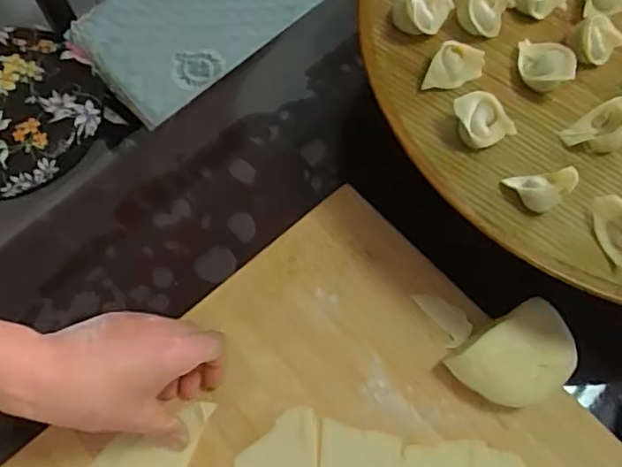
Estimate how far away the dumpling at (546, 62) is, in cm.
44.4
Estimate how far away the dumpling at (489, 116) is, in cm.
42.2
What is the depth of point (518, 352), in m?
0.432
